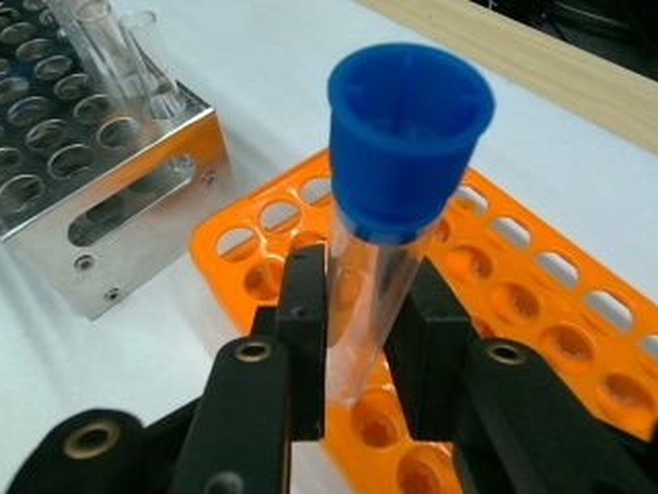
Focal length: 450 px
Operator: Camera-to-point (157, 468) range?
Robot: 6.0 cm
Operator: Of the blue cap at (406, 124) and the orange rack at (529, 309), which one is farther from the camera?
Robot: The orange rack
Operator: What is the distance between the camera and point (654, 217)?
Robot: 24.6 cm
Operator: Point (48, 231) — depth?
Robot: 17.5 cm
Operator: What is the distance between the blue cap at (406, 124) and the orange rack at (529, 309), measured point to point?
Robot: 14.1 cm
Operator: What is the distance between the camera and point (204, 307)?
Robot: 22.6 cm
